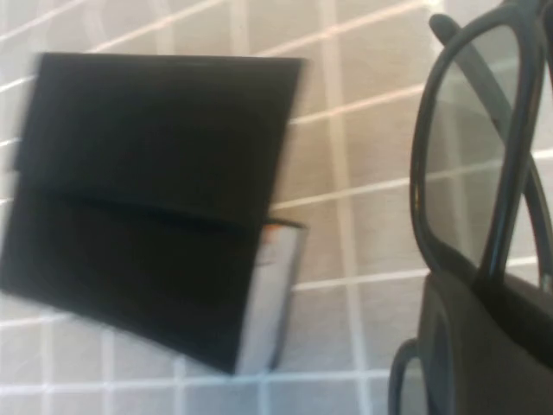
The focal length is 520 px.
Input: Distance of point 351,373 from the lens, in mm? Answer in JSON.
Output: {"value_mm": 224}
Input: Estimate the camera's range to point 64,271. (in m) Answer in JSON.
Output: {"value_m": 0.267}
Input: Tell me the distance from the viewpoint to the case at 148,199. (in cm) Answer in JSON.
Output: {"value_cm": 24.3}
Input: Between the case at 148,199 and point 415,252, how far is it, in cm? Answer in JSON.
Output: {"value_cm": 12.3}
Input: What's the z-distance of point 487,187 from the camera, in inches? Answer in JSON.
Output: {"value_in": 8.2}
